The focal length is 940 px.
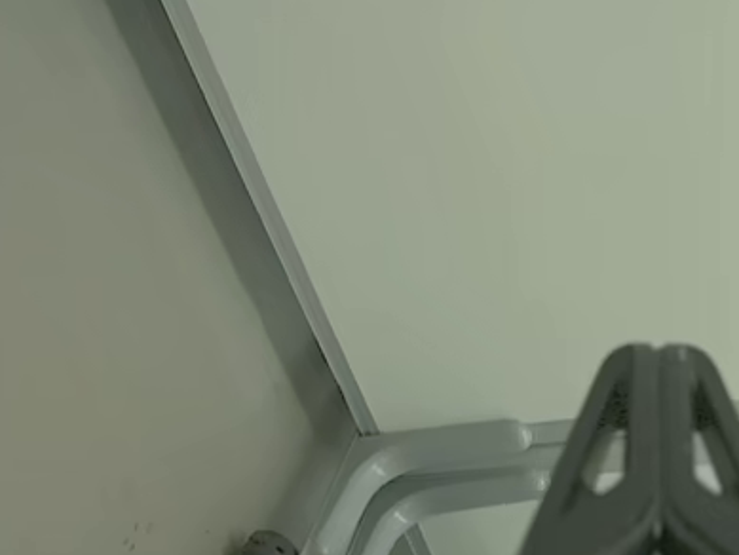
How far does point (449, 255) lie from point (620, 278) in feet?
0.503

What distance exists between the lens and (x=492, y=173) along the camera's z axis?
0.790 m

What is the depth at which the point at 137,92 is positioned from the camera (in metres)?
0.857

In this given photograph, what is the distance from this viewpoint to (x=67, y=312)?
2.465 feet

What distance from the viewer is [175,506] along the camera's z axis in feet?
2.681

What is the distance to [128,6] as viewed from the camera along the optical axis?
2.812 ft

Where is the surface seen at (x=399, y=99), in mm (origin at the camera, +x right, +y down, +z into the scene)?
(28, -143, 781)

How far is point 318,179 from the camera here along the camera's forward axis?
845mm

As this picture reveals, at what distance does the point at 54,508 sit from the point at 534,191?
0.426 metres

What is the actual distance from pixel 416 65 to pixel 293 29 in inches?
3.90

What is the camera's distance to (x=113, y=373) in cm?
78.2

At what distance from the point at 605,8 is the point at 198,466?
1.661 ft

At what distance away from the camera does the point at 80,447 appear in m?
0.740

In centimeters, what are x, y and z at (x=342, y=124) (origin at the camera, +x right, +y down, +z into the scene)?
(-1.7, -12.5, 80.9)

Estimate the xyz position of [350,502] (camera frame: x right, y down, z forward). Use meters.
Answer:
(-0.015, 0.218, 0.928)

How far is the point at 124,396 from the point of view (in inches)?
31.03
